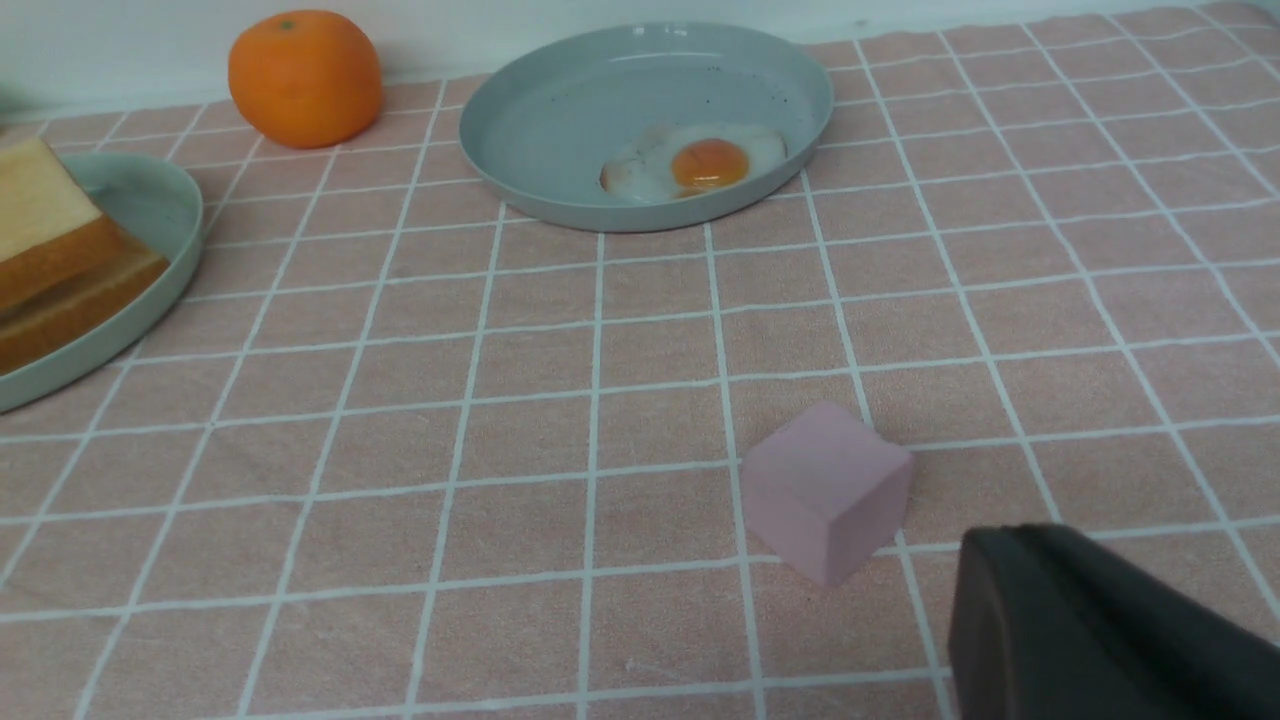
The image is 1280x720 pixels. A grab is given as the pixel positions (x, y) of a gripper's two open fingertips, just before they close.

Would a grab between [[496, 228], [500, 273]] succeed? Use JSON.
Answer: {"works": false, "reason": "misses"}

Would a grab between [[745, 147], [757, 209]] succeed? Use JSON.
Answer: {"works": false, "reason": "off_balance"}

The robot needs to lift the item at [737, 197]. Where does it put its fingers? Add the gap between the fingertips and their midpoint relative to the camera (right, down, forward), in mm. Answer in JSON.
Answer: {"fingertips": [[657, 195], [667, 263]], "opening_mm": 54, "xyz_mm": [2, -66, 404]}

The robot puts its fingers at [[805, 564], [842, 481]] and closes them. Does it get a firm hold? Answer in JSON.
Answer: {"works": false, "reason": "too_narrow"}

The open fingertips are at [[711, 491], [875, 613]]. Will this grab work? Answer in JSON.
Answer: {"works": true}

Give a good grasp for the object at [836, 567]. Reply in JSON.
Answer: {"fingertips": [[719, 464], [958, 572]]}

